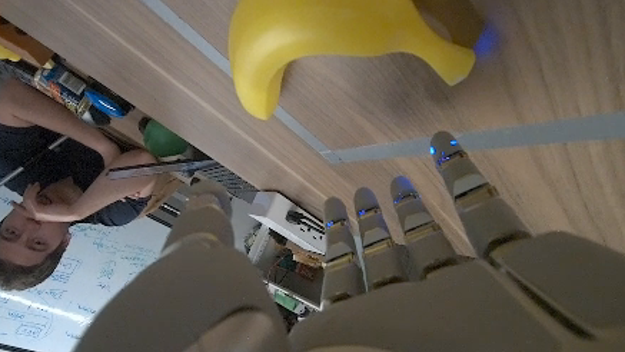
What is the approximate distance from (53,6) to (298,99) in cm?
24.6

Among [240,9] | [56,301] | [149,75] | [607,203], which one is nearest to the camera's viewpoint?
[240,9]

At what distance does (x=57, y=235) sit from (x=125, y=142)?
336 millimetres

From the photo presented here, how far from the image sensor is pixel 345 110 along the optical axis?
244 mm

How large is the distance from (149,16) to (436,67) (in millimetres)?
217

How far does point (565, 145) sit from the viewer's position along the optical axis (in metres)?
0.18

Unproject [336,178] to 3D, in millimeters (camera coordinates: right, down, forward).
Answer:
(28, 3, 362)

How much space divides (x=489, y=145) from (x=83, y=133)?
113.5 centimetres

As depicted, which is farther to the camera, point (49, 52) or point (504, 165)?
point (49, 52)

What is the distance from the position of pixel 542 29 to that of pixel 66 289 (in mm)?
2096

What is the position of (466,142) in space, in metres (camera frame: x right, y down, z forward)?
(0.103, -0.020, 0.211)

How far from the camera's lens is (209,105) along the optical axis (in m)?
0.35

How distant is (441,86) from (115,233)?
1.98m

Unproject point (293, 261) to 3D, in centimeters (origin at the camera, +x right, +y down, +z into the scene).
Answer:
(-13.0, 56.0, 221.4)

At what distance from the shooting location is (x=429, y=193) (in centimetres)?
29.5

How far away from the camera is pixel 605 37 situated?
124 mm

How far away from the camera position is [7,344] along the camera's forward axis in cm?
148.4

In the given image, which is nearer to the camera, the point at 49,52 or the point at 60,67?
the point at 49,52

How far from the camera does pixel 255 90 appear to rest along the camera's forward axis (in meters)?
0.21

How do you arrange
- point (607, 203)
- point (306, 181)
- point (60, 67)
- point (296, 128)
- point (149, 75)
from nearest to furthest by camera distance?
point (607, 203) → point (296, 128) → point (149, 75) → point (306, 181) → point (60, 67)

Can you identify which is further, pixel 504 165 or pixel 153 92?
pixel 153 92

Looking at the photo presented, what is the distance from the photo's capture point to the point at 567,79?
144mm

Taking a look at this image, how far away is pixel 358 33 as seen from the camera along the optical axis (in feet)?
0.46
